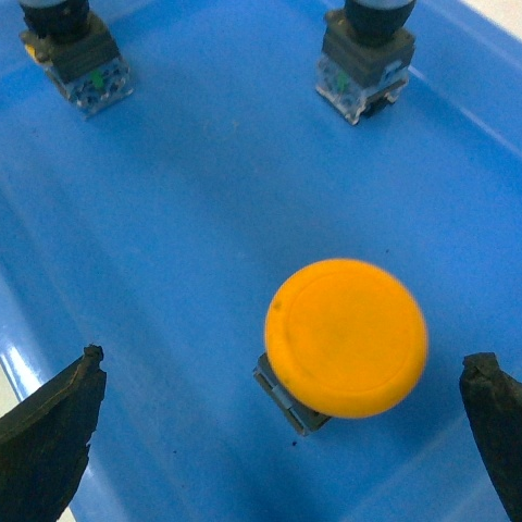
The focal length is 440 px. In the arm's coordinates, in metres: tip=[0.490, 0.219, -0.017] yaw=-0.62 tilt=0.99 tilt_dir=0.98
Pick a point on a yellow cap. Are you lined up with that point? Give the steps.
Yellow cap: pixel (345, 338)
Going straight down, the gripper lands at: (277, 369)
Offset right in the image ≈ 0.015 m
Offset up in the image ≈ 0.006 m
Image right, in the arm's axes = (cos(yaw), sin(yaw)) = (cos(-0.62), sin(-0.62)) = (0.814, -0.581)
Image up, in the arm's axes = (-sin(yaw), cos(yaw)) = (0.581, 0.814)
Move = offset right · image right + offset up · image up = 0.015 · (0.814, -0.581) + 0.006 · (0.581, 0.814) = (0.016, -0.004) m
Target = tip + move = (0.490, 0.219) + (0.016, -0.004) = (0.506, 0.215) m
Distance to move = √(0.016² + (-0.004)²) = 0.016 m
Lined up (within 0.02 m)? 0.016 < 0.02, so yes
